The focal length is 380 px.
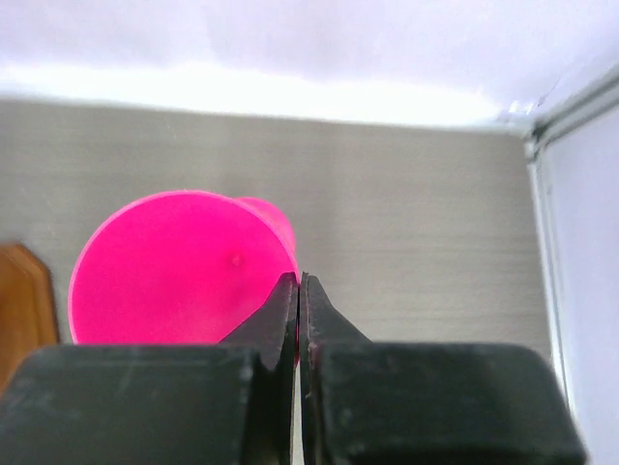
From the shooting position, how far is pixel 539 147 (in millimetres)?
503

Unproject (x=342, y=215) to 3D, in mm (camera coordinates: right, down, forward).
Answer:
(43, -24, 425)

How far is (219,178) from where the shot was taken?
0.414 m

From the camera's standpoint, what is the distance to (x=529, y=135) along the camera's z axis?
1.632 feet

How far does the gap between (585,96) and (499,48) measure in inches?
5.98

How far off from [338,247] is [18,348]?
32.2 cm

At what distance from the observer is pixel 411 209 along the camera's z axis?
1.437 ft

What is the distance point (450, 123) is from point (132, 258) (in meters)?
0.436

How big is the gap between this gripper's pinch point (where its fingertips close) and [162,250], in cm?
5.7

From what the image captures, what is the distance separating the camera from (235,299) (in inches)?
6.80

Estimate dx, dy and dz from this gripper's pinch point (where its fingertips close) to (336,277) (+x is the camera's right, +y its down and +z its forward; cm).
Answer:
(3.6, 2.6, 26.1)

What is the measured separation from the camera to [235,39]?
360mm

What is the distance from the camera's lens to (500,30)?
0.347 m

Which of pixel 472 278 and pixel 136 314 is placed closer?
pixel 136 314

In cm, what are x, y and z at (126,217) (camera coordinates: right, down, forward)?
(-6.3, -0.7, 13.3)

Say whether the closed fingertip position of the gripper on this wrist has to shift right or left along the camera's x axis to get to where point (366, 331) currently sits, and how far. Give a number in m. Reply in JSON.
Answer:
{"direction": "right", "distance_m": 0.068}

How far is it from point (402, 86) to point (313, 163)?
13.6 cm

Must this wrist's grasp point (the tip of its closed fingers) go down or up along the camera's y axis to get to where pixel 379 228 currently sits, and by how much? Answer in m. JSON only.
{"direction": "up", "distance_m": 0.028}

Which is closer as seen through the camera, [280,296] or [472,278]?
[280,296]

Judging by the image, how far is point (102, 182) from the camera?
0.396m

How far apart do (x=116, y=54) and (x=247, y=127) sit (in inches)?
5.84

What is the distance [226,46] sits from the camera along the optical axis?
36.9 cm

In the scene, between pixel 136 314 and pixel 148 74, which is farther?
pixel 148 74

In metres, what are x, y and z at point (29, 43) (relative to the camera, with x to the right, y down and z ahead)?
(-0.267, -0.188, 0.366)

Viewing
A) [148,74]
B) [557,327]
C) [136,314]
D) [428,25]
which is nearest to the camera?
[136,314]

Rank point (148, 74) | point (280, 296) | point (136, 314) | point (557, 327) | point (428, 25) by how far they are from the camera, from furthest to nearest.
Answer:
1. point (557, 327)
2. point (148, 74)
3. point (428, 25)
4. point (136, 314)
5. point (280, 296)

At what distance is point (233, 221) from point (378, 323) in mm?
291
